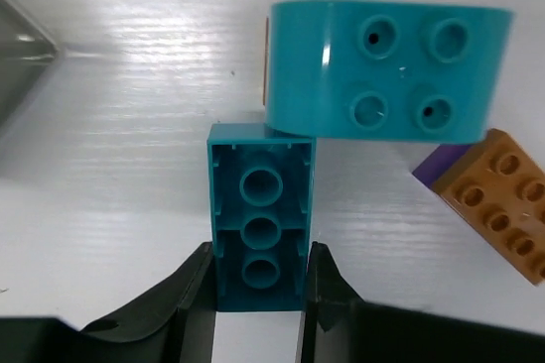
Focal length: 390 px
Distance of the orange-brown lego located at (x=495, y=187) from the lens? 14 centimeters
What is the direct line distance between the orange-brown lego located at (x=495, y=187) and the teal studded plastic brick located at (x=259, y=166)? 9 centimeters
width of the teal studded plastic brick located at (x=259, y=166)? 3 centimeters
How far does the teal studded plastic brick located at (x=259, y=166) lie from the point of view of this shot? 12 centimeters
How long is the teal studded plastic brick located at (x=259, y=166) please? 6 centimeters
